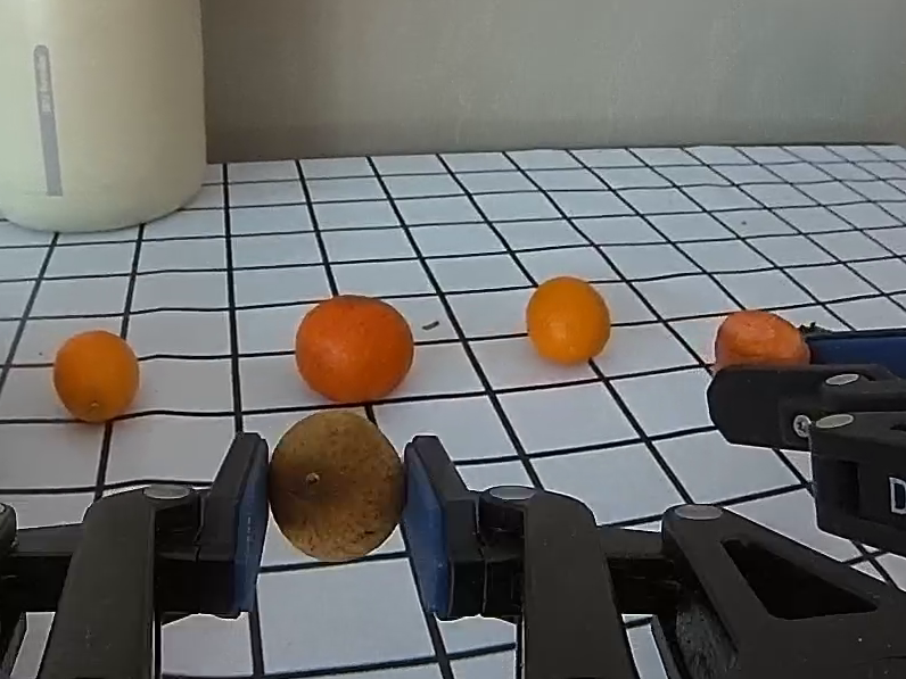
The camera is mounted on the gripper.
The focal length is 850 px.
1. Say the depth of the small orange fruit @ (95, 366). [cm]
29.1 centimetres
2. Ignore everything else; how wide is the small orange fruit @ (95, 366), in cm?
3.1 centimetres
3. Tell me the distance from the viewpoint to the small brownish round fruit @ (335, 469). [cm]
14.0 centimetres
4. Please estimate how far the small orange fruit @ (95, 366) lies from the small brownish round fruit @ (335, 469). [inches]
6.8 inches
